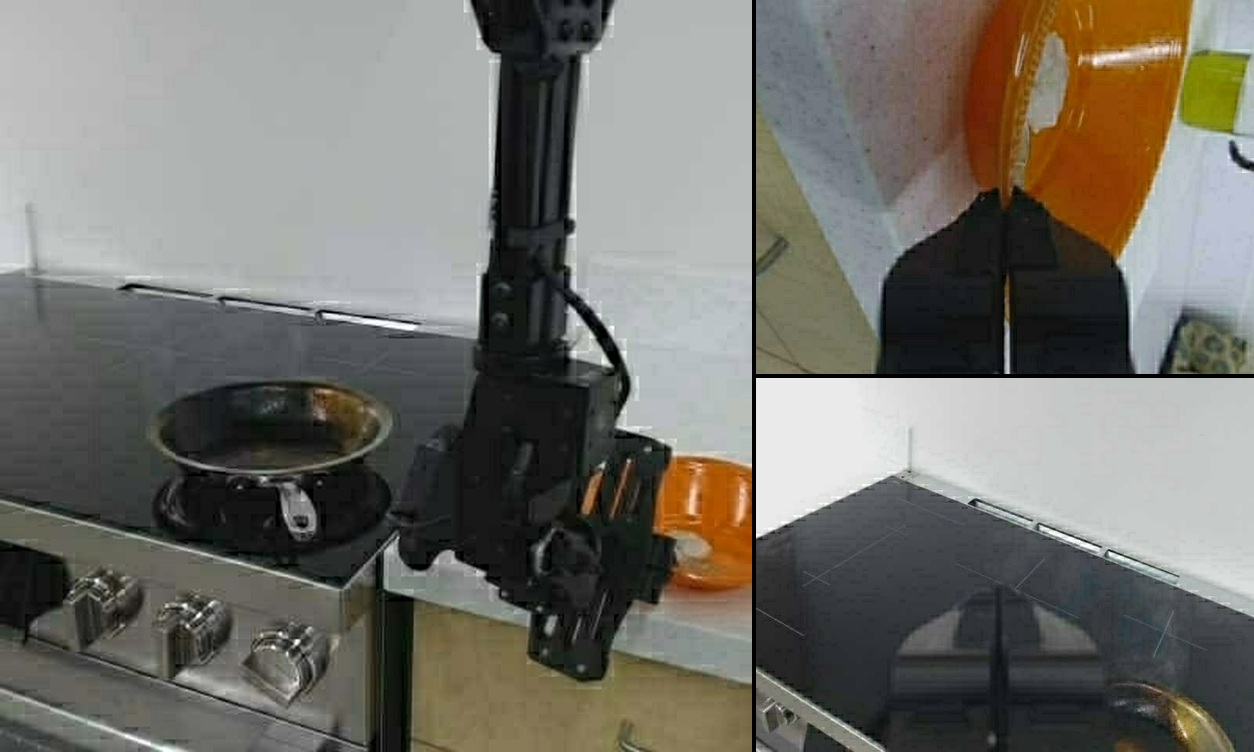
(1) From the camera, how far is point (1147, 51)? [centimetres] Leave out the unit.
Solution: 26.6
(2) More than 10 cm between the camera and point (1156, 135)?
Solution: Yep.
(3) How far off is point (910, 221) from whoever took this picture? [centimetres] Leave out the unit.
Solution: 19.5
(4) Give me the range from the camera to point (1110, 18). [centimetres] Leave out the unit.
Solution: 25.3
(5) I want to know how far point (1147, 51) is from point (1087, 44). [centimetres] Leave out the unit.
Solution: 3.0
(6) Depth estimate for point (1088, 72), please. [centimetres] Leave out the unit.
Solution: 26.6
